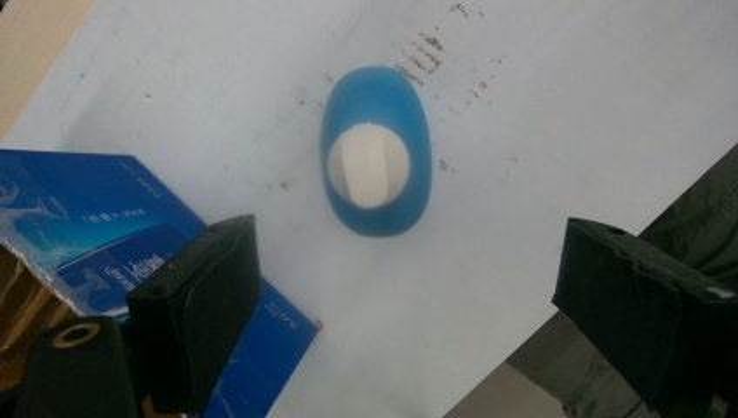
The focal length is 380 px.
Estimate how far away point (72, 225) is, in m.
0.24
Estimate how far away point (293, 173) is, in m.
0.35
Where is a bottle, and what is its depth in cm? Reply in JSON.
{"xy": [375, 152], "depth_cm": 14.2}
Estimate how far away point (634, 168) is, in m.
0.31
